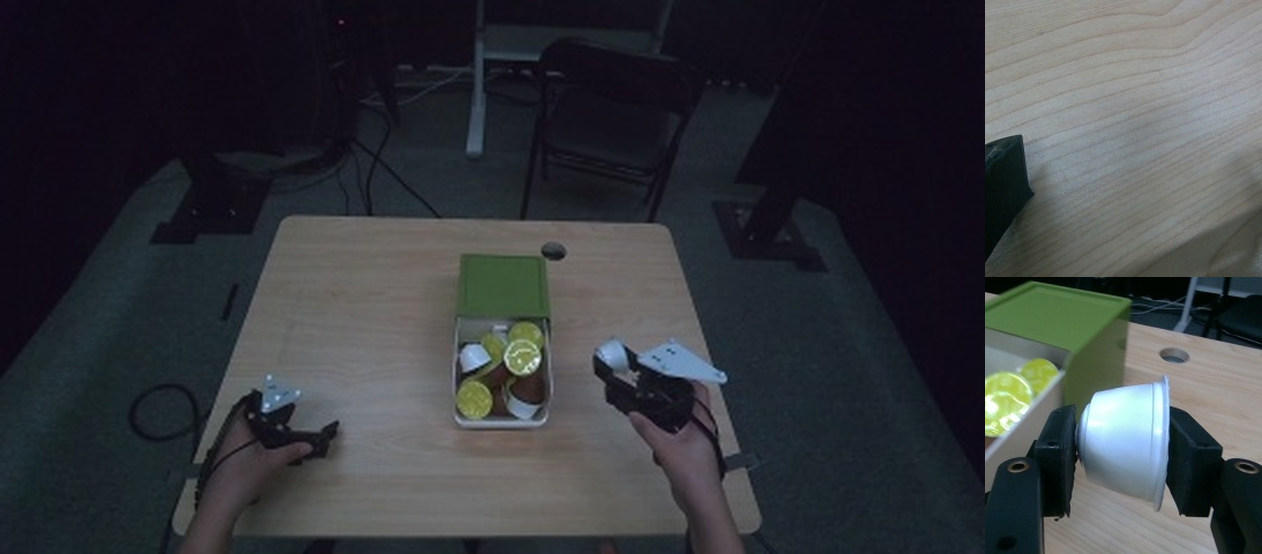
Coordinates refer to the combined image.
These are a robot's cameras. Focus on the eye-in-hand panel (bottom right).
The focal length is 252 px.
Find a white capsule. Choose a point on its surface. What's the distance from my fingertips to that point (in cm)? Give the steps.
Where the fingertips would meet: at (1111, 429), depth ≈ 11.2 cm
White capsule: at (1125, 441), depth ≈ 8.5 cm
Ahead = object depth - fingertip depth = 8.5 - 11.2 = -2.7 cm
Right of the fingertips ≈ 0.2 cm
Down from the fingertips ≈ 0.2 cm
Distance = √(ahead² + right² + down²) = √((-2.7)² + 0.2² + 0.2²) = 2.7 cm
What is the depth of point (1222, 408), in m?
0.333
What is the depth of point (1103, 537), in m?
0.219
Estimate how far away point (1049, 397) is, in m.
0.186
